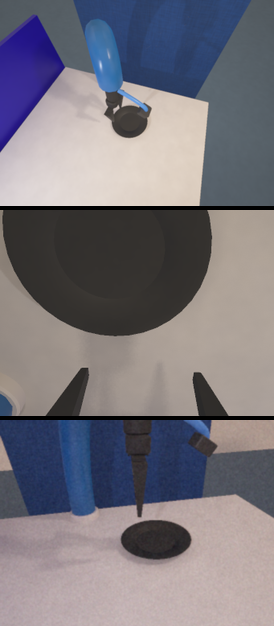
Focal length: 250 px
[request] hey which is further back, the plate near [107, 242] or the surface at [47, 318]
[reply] surface at [47, 318]
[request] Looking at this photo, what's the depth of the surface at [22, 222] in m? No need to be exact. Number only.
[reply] 0.20
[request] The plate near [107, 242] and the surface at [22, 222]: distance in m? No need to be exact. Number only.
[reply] 0.07
